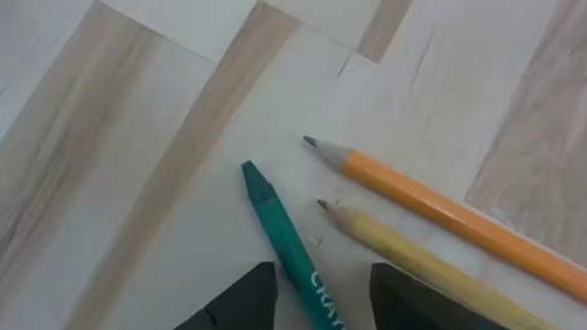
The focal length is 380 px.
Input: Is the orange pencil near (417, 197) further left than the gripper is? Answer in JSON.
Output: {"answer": false}
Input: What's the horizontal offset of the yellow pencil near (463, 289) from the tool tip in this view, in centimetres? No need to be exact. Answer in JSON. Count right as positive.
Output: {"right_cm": 4}
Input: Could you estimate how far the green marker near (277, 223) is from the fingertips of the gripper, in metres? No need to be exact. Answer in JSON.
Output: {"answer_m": 0.02}
